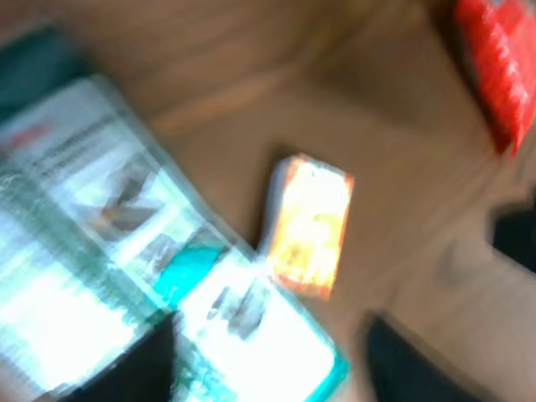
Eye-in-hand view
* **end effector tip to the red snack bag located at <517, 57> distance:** 32.0 centimeters.
